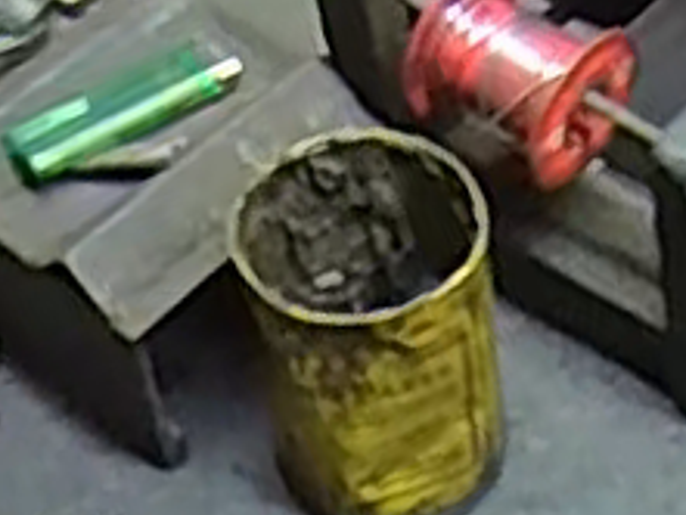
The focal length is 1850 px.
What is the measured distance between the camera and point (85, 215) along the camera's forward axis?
1.980ft

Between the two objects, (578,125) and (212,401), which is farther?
(212,401)

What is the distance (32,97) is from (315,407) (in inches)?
6.08

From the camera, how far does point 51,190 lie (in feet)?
2.010

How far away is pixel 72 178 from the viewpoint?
0.612 m

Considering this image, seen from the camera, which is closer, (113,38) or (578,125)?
(578,125)

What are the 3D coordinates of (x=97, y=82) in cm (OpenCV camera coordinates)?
(-8.1, -5.9, 62.8)

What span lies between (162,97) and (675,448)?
207mm

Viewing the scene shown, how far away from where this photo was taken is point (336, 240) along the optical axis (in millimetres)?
598

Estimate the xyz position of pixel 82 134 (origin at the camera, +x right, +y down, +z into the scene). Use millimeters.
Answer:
(-84, -40, 613)

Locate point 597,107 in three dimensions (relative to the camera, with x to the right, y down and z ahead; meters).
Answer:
(0.079, -0.047, 0.567)

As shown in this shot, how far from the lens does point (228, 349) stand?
656 millimetres

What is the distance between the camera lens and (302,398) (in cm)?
55.5

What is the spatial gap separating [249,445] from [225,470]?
0.014 metres

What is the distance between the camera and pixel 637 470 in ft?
2.010

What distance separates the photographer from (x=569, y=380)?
635mm

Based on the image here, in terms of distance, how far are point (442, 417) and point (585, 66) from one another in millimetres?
116

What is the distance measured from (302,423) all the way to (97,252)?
82 mm

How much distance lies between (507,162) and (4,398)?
0.628 ft

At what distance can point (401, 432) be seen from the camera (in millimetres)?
568
